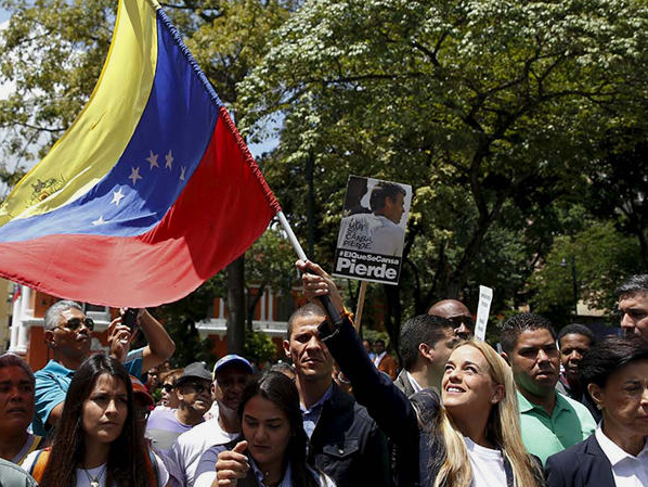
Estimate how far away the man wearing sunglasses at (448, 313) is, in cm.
563.7
